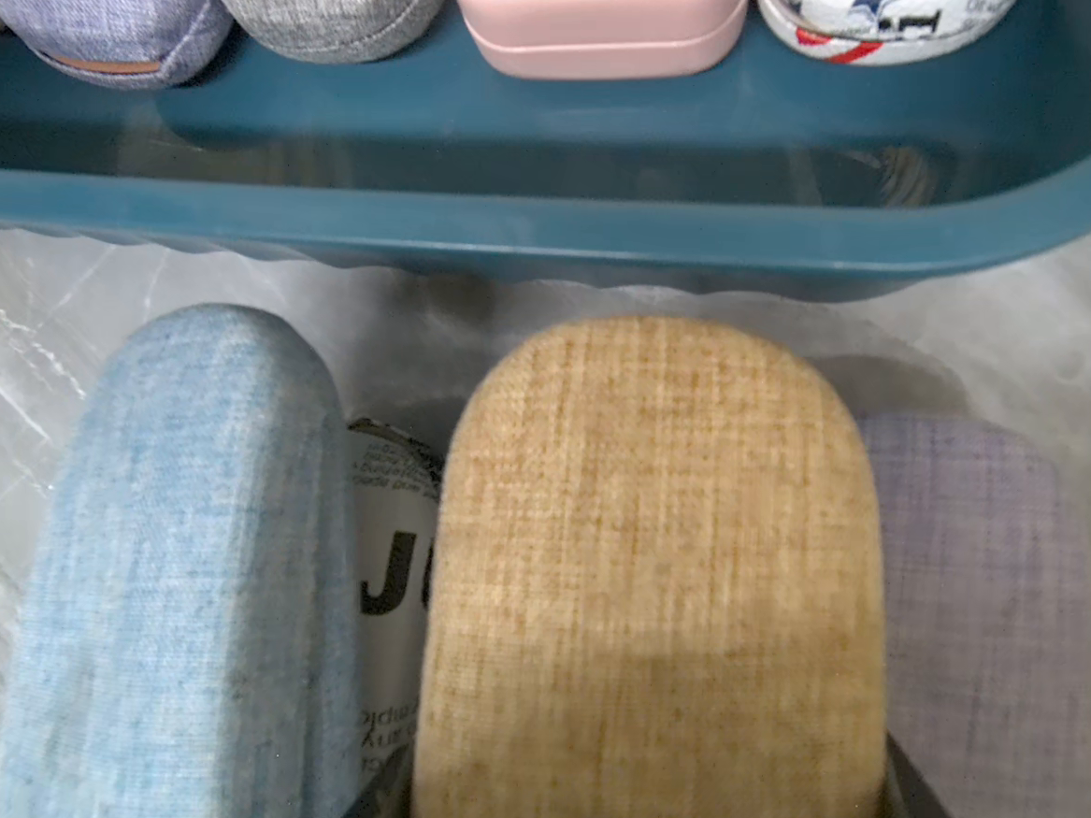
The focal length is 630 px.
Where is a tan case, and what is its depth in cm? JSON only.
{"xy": [644, 540], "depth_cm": 7.7}
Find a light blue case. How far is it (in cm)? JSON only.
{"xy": [171, 638], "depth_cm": 8.9}
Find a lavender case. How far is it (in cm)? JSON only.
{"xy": [984, 618], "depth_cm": 10.8}
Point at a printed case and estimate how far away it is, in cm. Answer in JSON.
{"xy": [392, 569], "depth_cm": 12.5}
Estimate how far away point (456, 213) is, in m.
0.09
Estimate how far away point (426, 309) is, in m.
0.17
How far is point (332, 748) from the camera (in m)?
0.10
